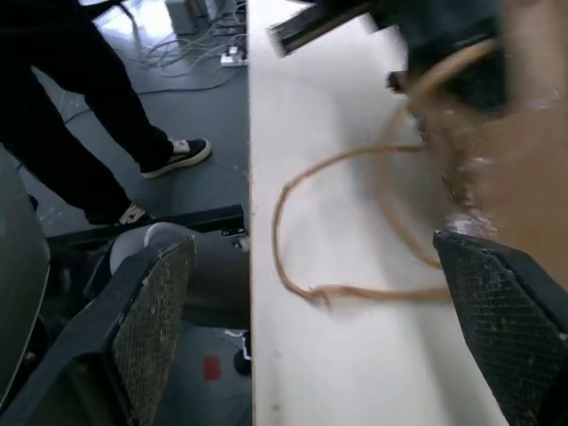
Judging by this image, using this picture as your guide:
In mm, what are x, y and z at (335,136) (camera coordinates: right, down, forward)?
(38, -54, 243)

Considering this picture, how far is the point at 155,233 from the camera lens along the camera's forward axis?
34.4cm

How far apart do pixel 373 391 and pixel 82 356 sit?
134 mm

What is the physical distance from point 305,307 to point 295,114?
148 mm

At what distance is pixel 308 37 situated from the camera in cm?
16.0

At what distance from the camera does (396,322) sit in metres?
0.168

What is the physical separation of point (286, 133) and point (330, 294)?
0.407ft

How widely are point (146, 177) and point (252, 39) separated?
3.477 ft

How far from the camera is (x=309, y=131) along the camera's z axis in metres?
0.249

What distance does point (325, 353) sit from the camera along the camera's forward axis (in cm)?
16.5

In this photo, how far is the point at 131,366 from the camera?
0.062 m

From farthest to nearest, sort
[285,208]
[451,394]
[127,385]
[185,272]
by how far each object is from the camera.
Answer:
[285,208] > [451,394] > [185,272] > [127,385]

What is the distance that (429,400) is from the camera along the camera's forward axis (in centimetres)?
14.7

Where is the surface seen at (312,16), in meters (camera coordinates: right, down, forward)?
(0.015, -0.089, 0.157)

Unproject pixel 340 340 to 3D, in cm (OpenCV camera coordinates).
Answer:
(2.9, 6.0, 16.7)

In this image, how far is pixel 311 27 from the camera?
158 mm

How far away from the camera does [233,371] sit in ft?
2.920

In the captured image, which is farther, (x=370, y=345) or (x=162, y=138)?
(x=162, y=138)

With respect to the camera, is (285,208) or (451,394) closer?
(451,394)

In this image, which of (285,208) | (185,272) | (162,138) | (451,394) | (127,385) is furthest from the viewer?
(162,138)

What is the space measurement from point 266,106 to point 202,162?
1063 mm

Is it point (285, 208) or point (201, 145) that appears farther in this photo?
point (201, 145)

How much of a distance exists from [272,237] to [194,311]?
0.677 ft
